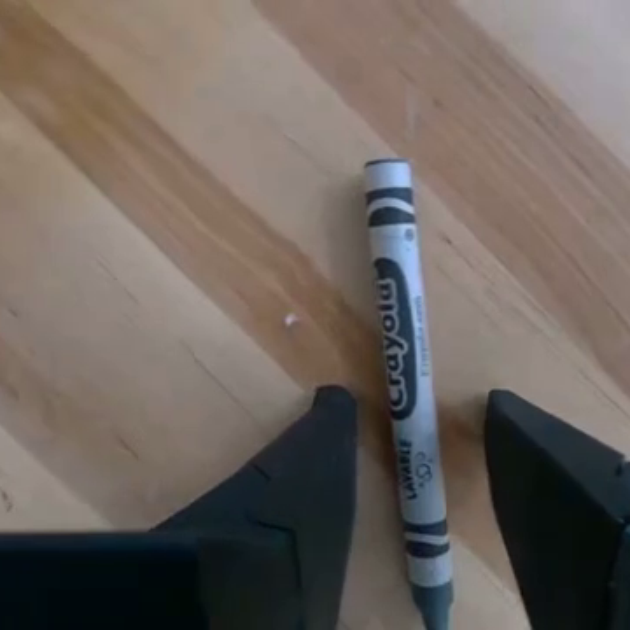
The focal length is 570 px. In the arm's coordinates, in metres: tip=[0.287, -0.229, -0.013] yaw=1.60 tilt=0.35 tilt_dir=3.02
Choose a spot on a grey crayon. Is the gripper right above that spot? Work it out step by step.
Grey crayon: pixel (399, 349)
Where the gripper would land: (428, 412)
Error right in the picture ≈ -0.007 m
Error up in the picture ≈ 0.013 m
Picture right, in the arm's axes = (cos(yaw), sin(yaw)) = (cos(1.60), sin(1.60)) = (-0.029, 1.000)
Picture up, in the arm's axes = (-sin(yaw), cos(yaw)) = (-1.000, -0.029)
Move = error right * picture right + error up * picture up = -0.007 * (-0.029, 1.000) + 0.013 * (-1.000, -0.029) = (-0.013, -0.007) m
New position = tip + move = (0.287, -0.229) + (-0.013, -0.007) = (0.274, -0.236) m
Distance to move = sqrt((-0.013)^2 + (-0.007)^2) = 0.015 m
Lined up (within 0.02 m)? 0.015 < 0.02, so yes
